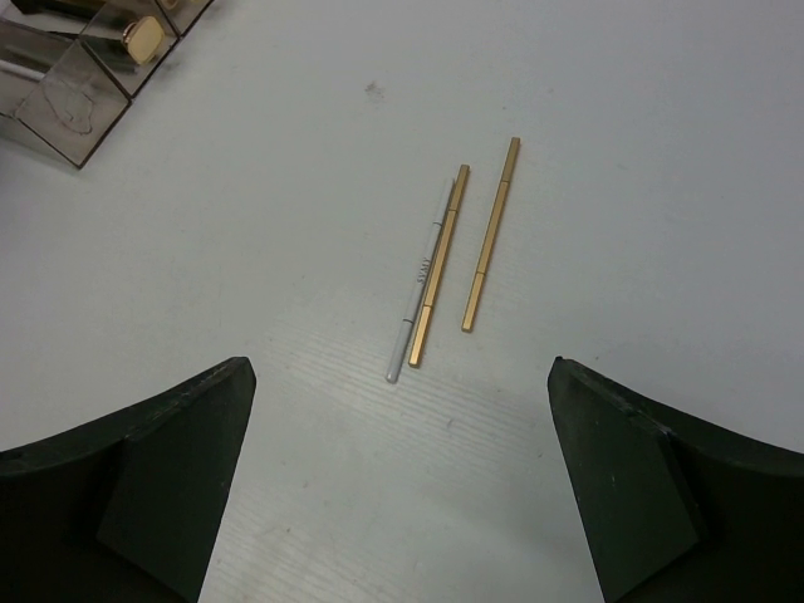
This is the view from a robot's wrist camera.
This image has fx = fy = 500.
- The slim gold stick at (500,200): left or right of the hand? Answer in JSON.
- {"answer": "right"}
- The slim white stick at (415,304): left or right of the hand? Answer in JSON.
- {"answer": "right"}
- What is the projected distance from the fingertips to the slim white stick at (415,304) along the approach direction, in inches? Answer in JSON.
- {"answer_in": 5.0}
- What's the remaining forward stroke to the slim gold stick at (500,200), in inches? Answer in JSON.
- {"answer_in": 7.6}
